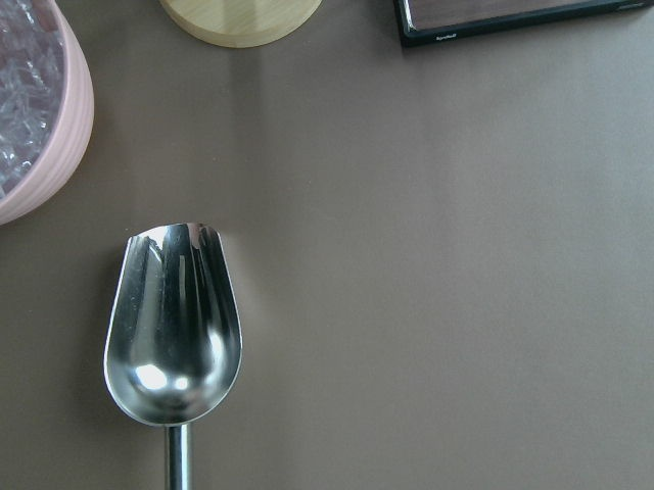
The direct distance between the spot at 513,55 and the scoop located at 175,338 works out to 34 centimetres.
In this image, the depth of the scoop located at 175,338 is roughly 34 centimetres.
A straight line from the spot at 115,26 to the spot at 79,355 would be 27 centimetres long.
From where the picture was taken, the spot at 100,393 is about 37 centimetres away.
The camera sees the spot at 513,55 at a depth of 38 centimetres.
